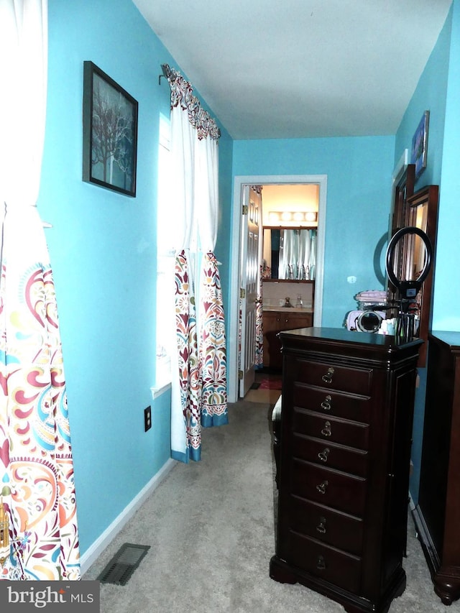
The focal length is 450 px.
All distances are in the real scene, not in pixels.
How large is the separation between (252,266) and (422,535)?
10.5ft

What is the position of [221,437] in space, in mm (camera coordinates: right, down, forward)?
(-69, 1005, 3459)

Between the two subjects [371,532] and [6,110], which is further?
[371,532]

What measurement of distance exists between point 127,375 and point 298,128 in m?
2.75

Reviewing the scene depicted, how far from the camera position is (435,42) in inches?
94.4

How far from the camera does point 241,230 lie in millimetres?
4414

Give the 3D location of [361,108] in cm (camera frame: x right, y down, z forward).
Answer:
(99, -150, 340)

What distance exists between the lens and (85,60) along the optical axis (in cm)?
177

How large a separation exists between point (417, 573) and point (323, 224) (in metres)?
2.98

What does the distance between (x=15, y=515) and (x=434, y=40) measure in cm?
286

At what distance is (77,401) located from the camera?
5.92 ft

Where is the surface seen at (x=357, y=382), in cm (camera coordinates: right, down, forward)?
(45, 27, 160)

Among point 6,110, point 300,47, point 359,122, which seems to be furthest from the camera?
point 359,122

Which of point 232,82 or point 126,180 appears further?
point 232,82

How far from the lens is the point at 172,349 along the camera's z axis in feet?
8.98

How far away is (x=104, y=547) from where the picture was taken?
2.01m

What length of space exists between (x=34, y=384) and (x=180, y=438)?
162 centimetres

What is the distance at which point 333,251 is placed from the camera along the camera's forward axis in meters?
4.23

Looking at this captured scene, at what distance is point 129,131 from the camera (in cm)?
212

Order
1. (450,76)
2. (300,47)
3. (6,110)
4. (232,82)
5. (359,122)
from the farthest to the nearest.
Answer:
(359,122) → (232,82) → (300,47) → (450,76) → (6,110)

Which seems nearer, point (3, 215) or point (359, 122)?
point (3, 215)

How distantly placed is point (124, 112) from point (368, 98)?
1.96m

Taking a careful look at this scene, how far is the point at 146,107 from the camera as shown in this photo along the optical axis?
2361 mm
